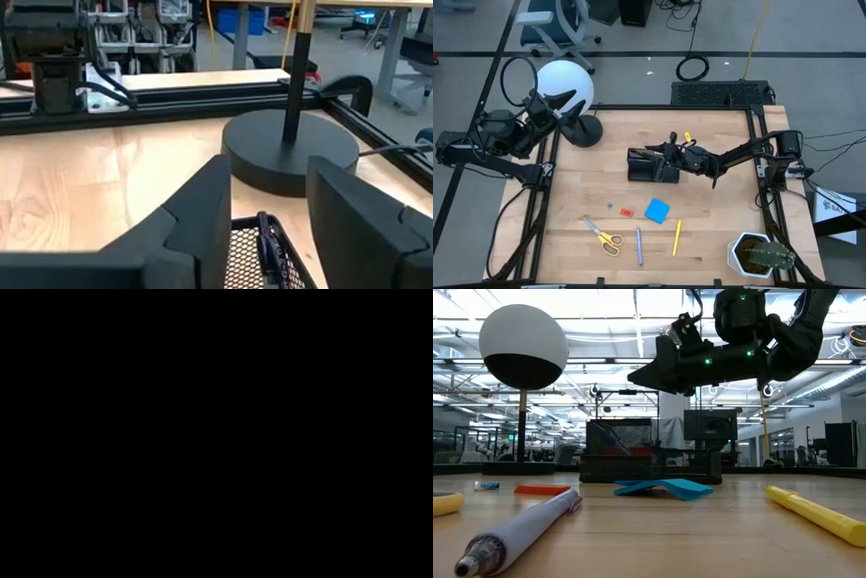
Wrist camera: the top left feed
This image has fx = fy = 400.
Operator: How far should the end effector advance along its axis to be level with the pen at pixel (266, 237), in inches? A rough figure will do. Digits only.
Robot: 2
